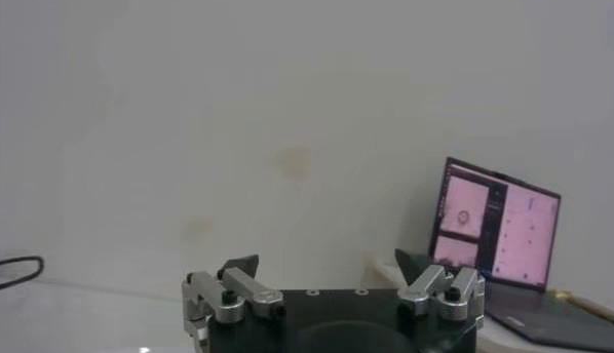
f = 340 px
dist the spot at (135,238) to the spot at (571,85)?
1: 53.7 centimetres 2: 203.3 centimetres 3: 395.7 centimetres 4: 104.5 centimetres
4
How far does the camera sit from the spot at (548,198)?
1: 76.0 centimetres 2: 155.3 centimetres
1
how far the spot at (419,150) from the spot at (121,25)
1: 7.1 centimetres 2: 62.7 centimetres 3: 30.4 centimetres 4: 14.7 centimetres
2
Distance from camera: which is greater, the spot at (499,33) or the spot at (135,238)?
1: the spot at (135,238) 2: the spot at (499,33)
2
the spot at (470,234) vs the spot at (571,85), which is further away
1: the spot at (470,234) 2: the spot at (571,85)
2
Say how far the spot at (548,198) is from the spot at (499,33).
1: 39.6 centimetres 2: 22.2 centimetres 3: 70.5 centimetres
1
